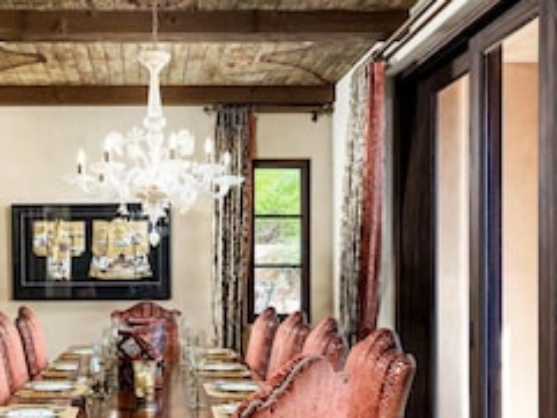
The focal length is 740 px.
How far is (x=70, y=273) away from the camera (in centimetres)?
630

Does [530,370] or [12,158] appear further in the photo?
[12,158]

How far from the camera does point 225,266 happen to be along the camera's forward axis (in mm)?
6544

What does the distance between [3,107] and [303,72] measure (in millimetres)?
2643

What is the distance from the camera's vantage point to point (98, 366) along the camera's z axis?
3.21 metres

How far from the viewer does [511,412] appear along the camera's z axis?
436cm

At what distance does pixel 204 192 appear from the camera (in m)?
6.58

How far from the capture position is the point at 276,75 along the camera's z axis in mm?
6394

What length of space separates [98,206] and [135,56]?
1462mm

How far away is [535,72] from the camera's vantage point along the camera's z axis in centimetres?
479

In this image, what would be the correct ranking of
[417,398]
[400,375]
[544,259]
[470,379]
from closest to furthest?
[400,375]
[544,259]
[470,379]
[417,398]

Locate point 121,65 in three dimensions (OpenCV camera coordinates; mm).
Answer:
(-1272, -1142, 5886)

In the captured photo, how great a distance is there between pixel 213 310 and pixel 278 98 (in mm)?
1952

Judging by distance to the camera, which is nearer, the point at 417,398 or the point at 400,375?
the point at 400,375

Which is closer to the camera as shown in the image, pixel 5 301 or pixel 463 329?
pixel 463 329

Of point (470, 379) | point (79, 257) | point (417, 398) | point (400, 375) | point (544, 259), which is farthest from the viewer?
point (79, 257)

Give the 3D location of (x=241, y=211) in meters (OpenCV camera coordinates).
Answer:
(-0.35, 0.03, 6.63)

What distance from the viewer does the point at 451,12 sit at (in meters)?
4.41

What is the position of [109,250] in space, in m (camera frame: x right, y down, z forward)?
(-1.50, 0.37, 6.39)

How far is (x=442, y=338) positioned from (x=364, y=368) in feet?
9.33

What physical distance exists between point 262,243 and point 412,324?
1826mm

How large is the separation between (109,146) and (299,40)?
5.59 ft

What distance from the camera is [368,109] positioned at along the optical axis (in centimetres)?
547
